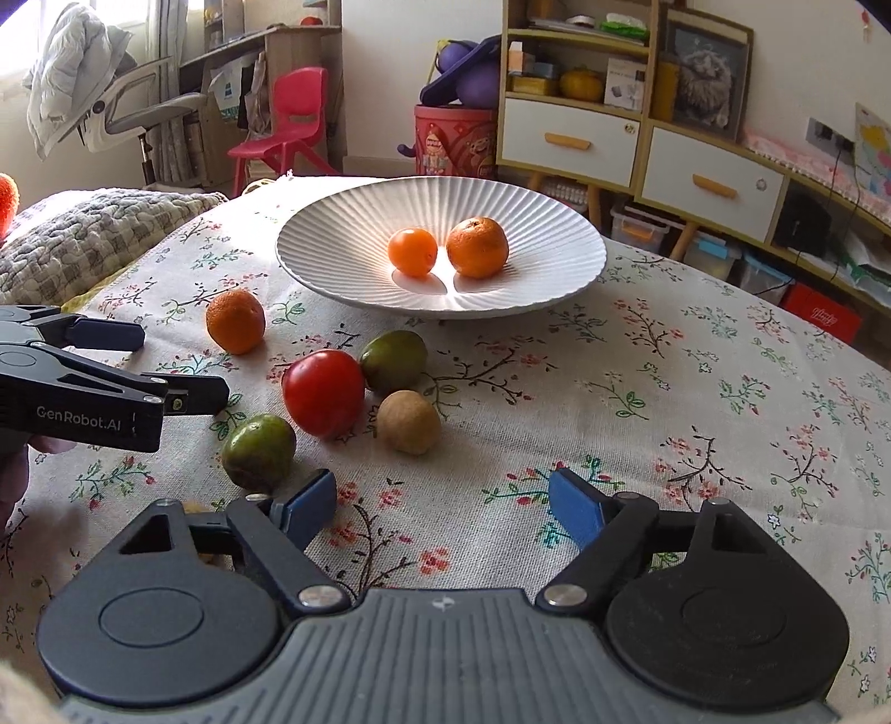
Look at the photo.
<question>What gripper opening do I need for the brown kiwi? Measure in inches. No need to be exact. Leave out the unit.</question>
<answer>1</answer>
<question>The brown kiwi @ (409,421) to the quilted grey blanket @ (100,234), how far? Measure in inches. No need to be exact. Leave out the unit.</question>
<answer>16</answer>
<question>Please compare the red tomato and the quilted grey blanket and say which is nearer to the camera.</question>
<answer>red tomato</answer>
